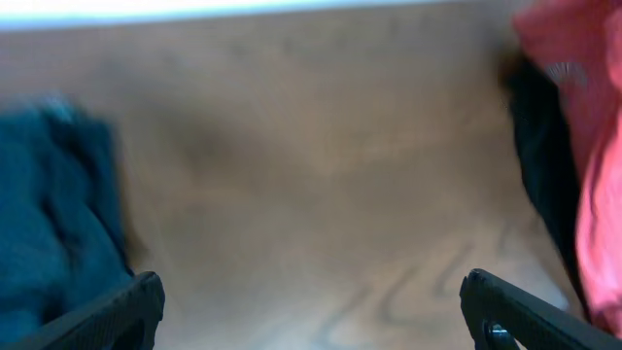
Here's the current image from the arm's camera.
Depth reading at pixel (353, 64)? The depth is 23.2 inches.
Depth reading at pixel (28, 331)? The depth is 10.1 inches.
Depth reading at pixel (213, 32)? The depth is 21.3 inches.
Depth reading at pixel (423, 184)? The depth is 20.8 inches.
Depth reading at pixel (229, 197)? The depth is 17.5 inches.
Depth reading at pixel (401, 132)? The depth is 21.9 inches.
Compute the depth of pixel (211, 109) in camera coordinates. Depth: 19.2 inches.
